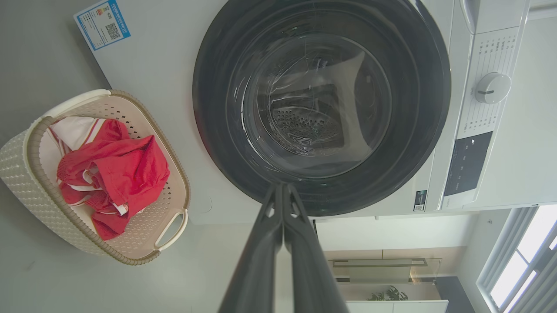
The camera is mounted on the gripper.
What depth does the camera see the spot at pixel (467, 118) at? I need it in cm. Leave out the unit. 31.9
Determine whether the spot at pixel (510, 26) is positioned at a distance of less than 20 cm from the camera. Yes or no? no
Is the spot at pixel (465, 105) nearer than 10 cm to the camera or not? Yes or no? no
